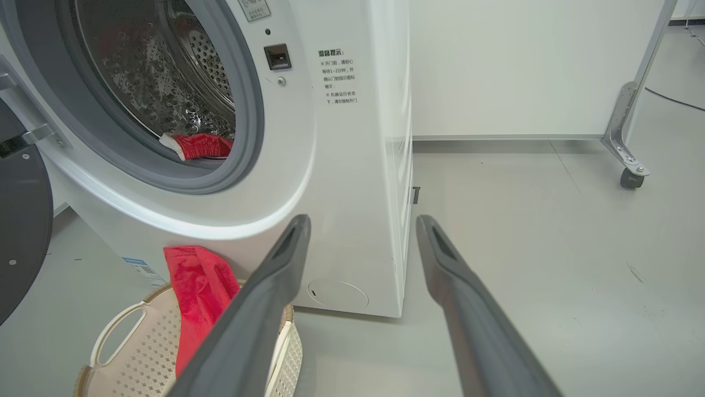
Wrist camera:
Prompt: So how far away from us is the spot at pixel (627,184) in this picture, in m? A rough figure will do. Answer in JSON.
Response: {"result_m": 0.73}

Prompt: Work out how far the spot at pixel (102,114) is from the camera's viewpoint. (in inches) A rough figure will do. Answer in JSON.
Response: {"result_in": 16}

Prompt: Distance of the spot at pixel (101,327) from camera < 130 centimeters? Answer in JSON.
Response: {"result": true}

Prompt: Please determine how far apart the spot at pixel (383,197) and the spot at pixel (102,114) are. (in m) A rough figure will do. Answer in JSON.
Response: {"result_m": 0.45}

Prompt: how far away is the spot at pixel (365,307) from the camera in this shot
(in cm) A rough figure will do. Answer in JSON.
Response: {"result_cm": 51}

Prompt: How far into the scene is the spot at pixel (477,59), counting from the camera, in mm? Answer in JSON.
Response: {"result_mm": 778}

